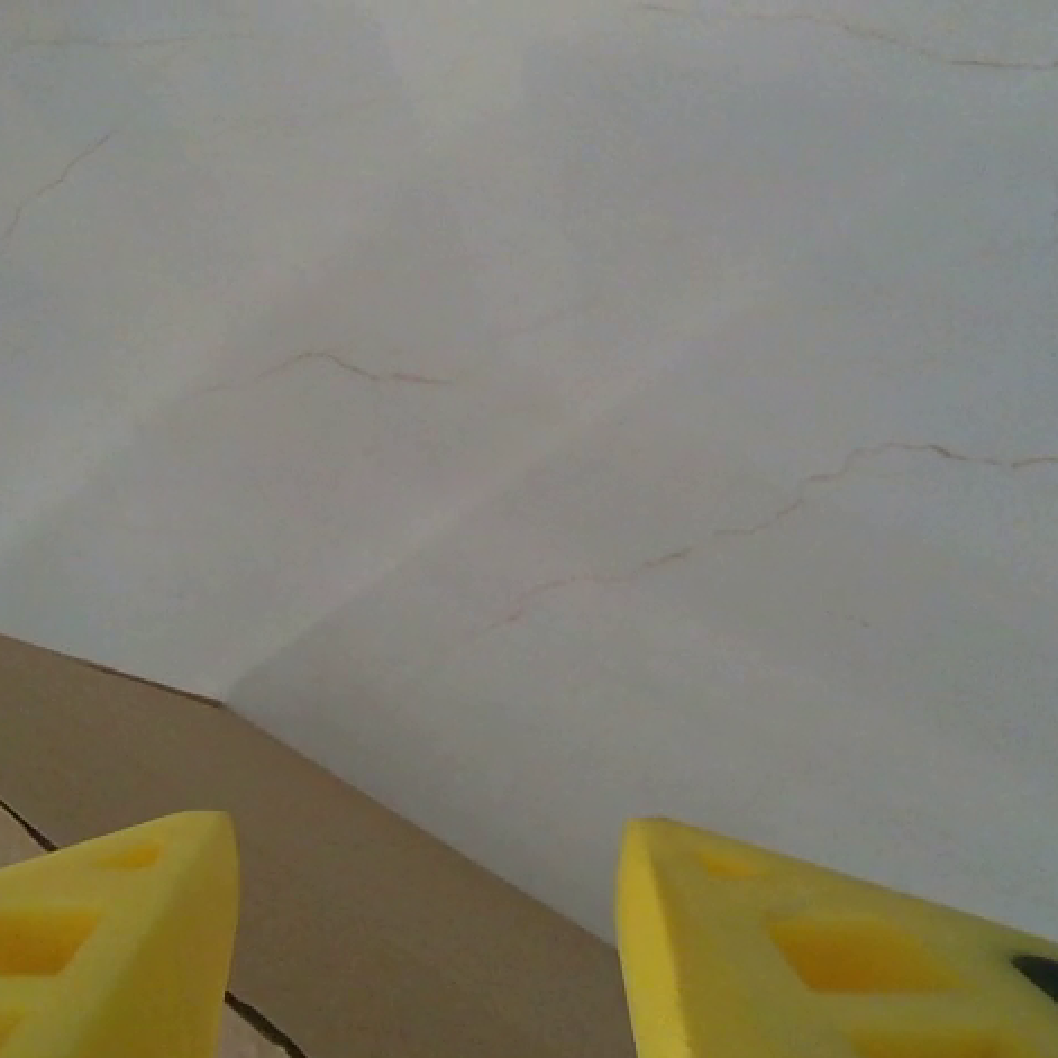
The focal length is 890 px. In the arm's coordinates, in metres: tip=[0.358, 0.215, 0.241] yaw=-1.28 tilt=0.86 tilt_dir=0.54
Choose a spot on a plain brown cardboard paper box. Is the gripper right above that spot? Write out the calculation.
Plain brown cardboard paper box: at (387, 955)
Where the gripper would land: (608, 863)
Error right in the image ≈ -0.026 m
Error up in the image ≈ -0.016 m
Image right, in the arm's axes = (cos(yaw), sin(yaw)) = (cos(-1.28), sin(-1.28)) = (0.287, -0.958)
Image up, in the arm's axes = (-sin(yaw), cos(yaw)) = (0.958, 0.287)
Move = error right * image right + error up * image up = -0.026 * (0.287, -0.958) + (-0.016) * (0.958, 0.287) = (-0.023, 0.020) m
Goal = tip + move = (0.358, 0.215) + (-0.023, 0.020) = (0.335, 0.235) m
Length of the move = sqrt((-0.023)^2 + 0.020^2) = 0.030 m
Lined up (within 0.02 m)? 0.030 >= 0.02, so no
